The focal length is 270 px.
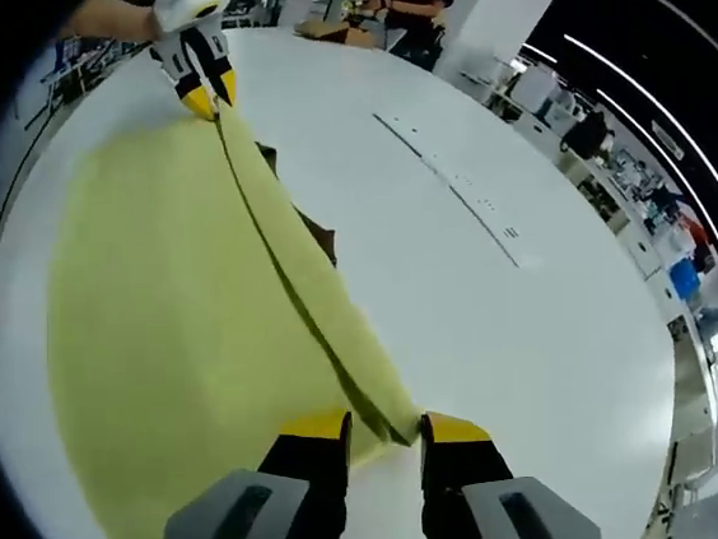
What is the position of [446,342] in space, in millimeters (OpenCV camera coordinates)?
(55, 46, 161)

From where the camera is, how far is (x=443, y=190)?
0.879 feet

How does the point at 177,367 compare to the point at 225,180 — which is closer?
the point at 177,367

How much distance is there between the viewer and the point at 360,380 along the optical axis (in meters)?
0.115

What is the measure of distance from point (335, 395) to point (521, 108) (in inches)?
91.85

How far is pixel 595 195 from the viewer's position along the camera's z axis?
290.6cm

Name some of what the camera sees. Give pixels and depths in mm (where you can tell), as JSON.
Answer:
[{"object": "person", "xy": [419, 1]}, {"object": "table", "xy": [523, 339], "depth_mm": 179}]

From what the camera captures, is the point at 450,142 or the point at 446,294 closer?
the point at 446,294

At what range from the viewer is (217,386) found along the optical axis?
99mm

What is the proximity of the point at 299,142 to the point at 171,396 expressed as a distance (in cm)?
24.8

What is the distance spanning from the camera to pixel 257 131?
248 millimetres

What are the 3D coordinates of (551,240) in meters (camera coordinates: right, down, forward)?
(0.253, -0.043, 0.290)

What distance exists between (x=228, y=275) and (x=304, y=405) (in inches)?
2.99

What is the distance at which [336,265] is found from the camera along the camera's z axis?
172mm

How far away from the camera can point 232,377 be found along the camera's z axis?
0.103 metres

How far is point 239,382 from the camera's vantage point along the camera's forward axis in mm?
103

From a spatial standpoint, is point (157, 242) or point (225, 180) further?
point (225, 180)

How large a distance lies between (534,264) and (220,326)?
0.924 feet
